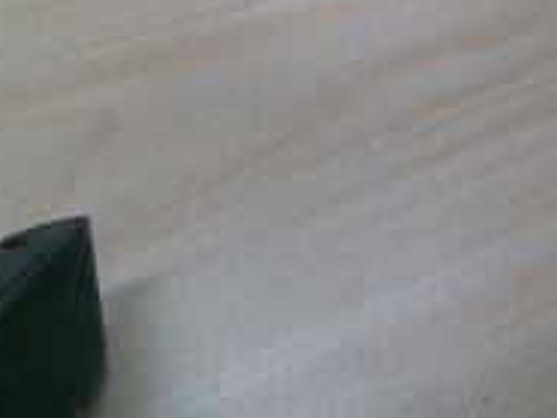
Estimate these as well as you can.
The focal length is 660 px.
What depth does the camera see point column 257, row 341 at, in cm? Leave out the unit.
11.0
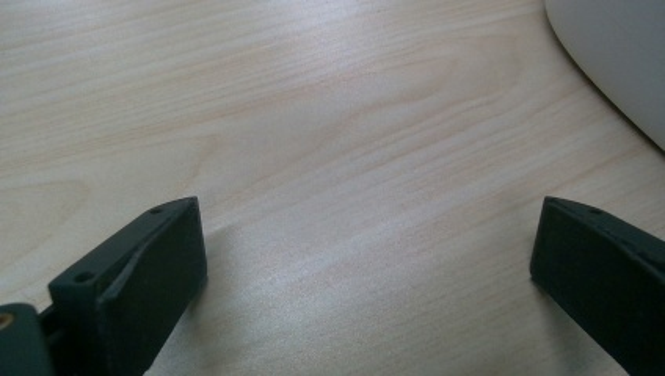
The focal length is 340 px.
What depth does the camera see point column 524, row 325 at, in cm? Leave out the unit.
9.9
